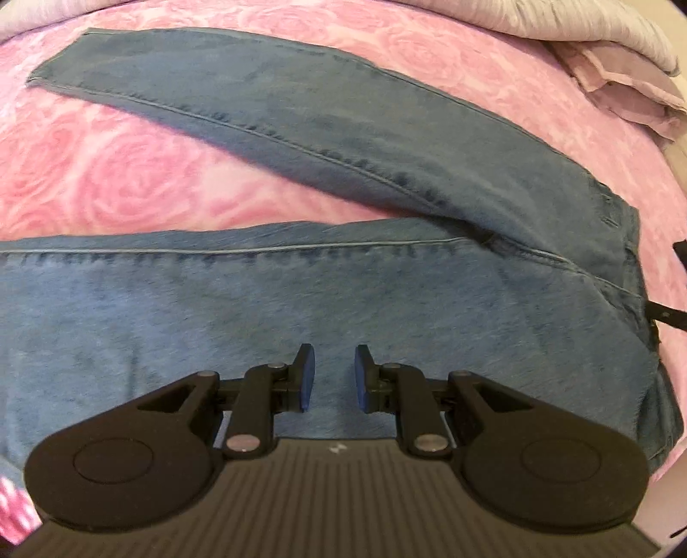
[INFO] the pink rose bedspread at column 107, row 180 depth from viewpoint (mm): 195
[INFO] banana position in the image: not found
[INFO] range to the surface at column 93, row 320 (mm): 157
